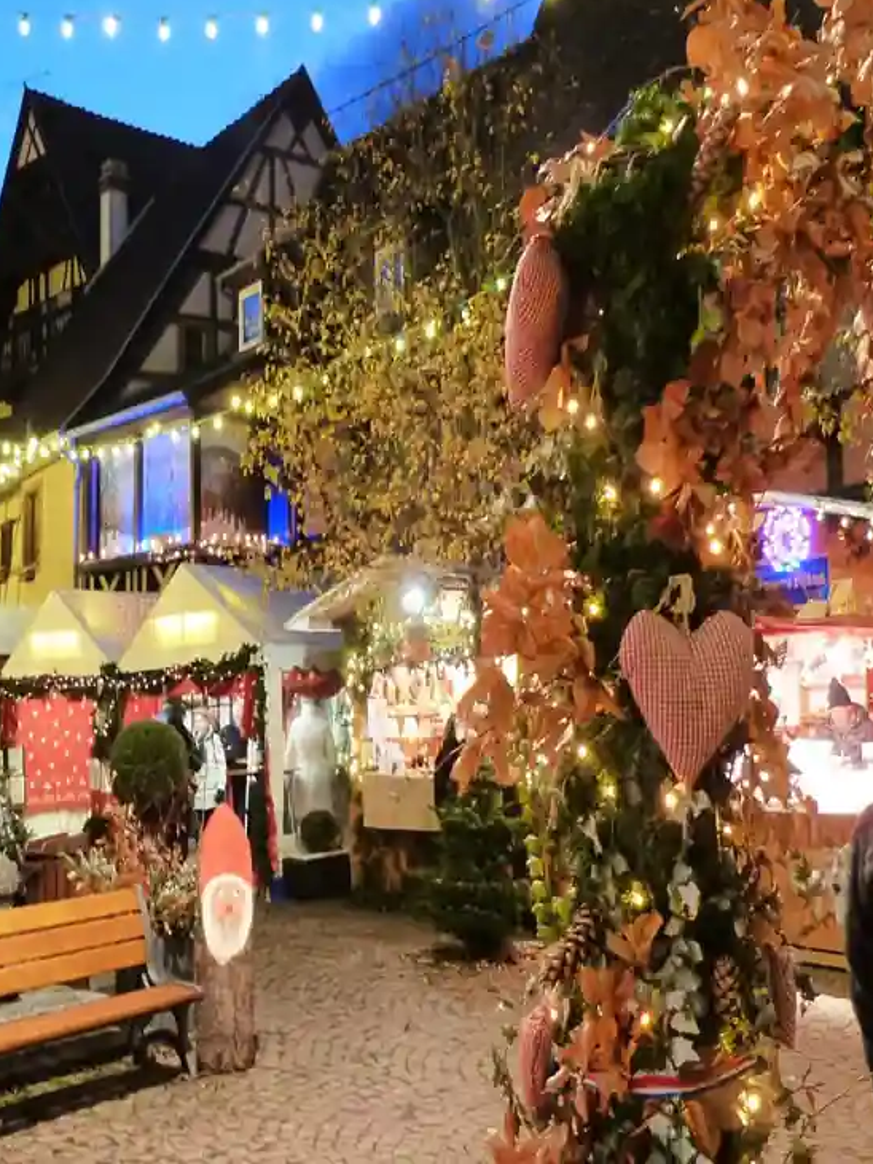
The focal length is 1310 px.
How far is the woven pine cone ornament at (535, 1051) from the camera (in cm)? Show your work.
Edges: (540, 999), (532, 1117)
True span ≈ 26.8 cm
Span in pixels = sqrt((540 - 532)^2 + (1117 - 999)^2) = 118 px
Distance = focal length * true span / span in pixels = 1310 * 26.8 / 118 = 297.5 cm
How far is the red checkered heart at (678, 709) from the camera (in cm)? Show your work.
Edges: (691, 630), (691, 786)
True span ≈ 33.3 cm
Span in pixels = 786 - 630 = 156 px
Distance = focal length * true span / span in pixels = 1310 * 33.3 / 156 = 279.6 cm
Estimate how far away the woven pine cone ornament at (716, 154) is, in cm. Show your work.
Edges: (721, 108), (699, 211)
True span ≈ 23.6 cm
Span in pixels = sqrt((721 - 699)^2 + (211 - 108)^2) = 105 px
Distance = focal length * true span / span in pixels = 1310 * 23.6 / 105 = 294.4 cm
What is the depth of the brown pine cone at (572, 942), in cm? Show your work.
Edges: (596, 912), (543, 986)
True span ≈ 20.4 cm
Span in pixels = sqrt((596 - 543)^2 + (986 - 912)^2) = 91 px
Distance = focal length * true span / span in pixels = 1310 * 20.4 / 91 = 293.7 cm
